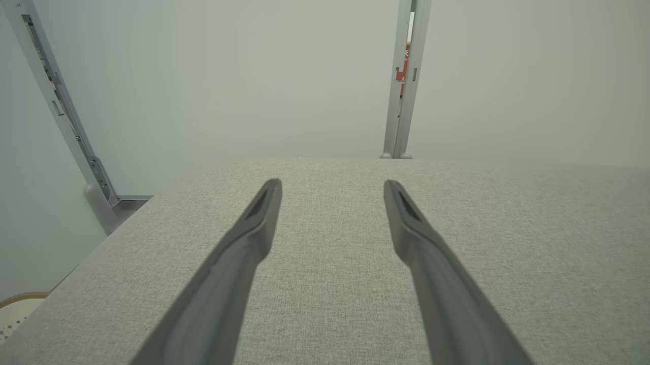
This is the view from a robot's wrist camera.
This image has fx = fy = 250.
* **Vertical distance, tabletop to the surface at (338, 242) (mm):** 0
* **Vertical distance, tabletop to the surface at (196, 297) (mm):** 156
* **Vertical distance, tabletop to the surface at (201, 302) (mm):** 156
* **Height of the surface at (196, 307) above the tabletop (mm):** 156
